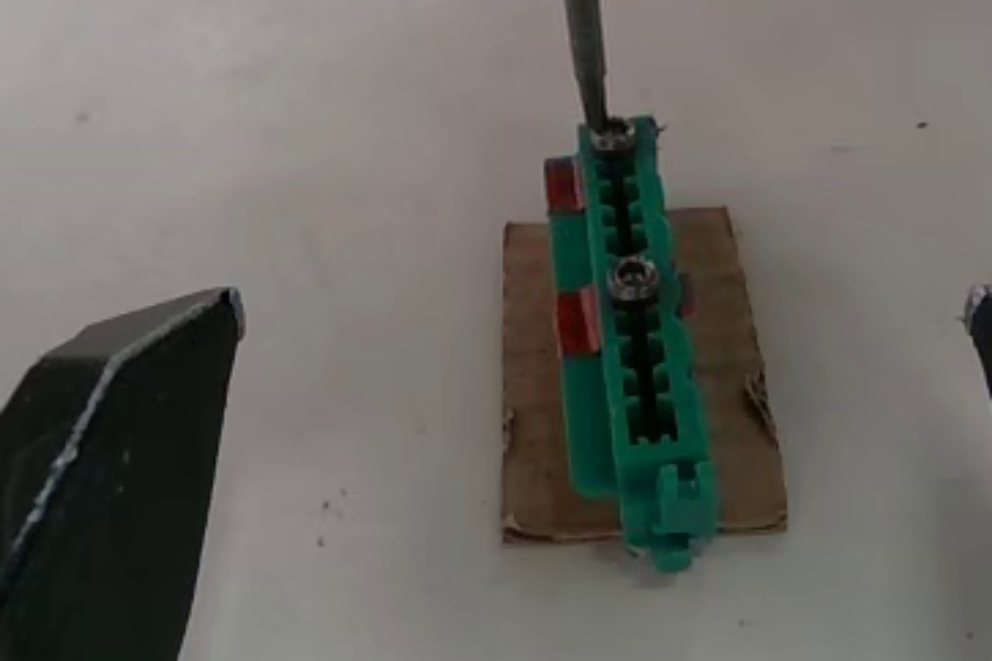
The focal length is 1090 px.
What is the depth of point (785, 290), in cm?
12.0
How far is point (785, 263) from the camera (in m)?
0.123
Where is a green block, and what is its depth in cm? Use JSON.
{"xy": [629, 397], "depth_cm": 10.0}
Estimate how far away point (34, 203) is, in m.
0.144
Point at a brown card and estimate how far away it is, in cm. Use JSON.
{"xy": [539, 503], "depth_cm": 10.6}
